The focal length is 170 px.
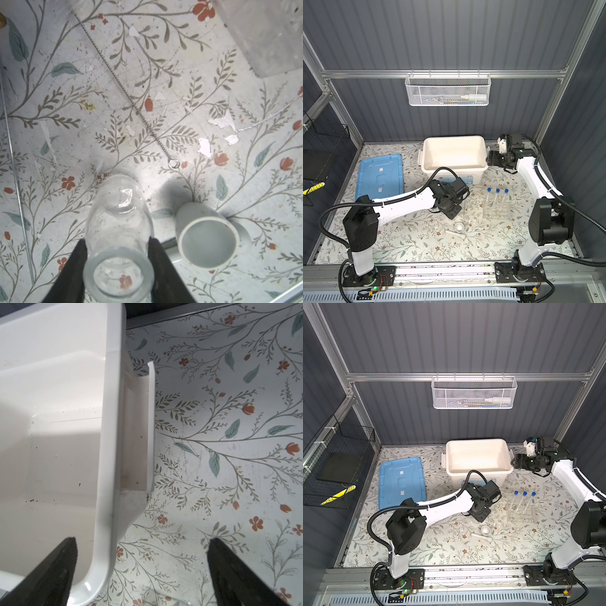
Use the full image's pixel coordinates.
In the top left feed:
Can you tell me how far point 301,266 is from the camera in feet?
0.673

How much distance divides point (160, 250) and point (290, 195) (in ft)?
0.519

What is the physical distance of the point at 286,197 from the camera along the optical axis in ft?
0.613

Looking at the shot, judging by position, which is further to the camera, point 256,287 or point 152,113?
point 256,287

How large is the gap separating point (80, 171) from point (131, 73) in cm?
9.5

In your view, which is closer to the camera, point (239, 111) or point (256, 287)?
point (239, 111)

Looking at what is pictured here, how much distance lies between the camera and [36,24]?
0.408ft

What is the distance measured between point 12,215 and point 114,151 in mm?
125

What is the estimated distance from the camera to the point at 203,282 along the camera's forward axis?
196 millimetres

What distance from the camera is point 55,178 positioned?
0.494 feet

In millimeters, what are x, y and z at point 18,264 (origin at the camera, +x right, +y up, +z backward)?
(-146, -117, -162)

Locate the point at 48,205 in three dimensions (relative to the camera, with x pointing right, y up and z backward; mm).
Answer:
(-104, -52, -155)

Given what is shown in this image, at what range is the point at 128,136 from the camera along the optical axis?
6.04 inches

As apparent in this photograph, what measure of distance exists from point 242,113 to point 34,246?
0.776 ft

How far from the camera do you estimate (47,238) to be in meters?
0.161

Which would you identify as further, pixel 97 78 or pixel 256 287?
pixel 256 287

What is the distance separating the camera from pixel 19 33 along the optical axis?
0.123 meters
